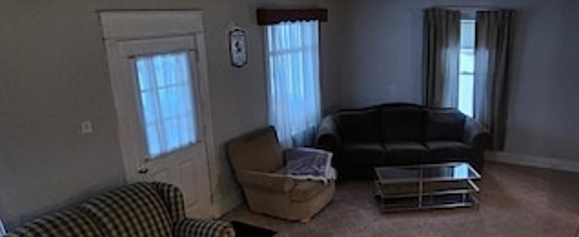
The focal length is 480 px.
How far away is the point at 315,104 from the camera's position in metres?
5.99

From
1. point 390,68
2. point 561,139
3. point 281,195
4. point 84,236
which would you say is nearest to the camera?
point 84,236

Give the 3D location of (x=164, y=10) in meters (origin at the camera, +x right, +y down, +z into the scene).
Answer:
(-0.92, -0.84, 4.03)

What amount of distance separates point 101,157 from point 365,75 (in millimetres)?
3765

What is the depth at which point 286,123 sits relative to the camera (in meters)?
5.49

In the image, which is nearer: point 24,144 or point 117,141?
point 24,144

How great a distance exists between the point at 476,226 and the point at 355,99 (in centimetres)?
287

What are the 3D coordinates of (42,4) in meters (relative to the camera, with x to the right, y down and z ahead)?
(-1.45, -0.68, 3.28)

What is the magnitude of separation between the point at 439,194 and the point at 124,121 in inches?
116

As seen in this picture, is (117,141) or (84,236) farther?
(117,141)

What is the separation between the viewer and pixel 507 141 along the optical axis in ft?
18.9

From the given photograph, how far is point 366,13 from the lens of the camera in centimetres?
629

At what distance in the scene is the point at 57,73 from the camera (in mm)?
3358

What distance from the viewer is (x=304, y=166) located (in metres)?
4.87

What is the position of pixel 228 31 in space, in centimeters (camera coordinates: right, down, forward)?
(-51, -79, 461)

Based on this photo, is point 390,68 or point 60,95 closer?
point 60,95

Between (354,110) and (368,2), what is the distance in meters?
1.44

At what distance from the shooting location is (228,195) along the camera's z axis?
4.84 meters

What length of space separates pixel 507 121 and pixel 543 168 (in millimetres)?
745

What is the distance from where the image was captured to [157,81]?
13.3ft

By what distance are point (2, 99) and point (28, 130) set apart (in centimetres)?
23

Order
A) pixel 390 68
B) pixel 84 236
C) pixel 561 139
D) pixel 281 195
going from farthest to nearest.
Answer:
pixel 390 68 → pixel 561 139 → pixel 281 195 → pixel 84 236

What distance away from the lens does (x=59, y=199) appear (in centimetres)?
337
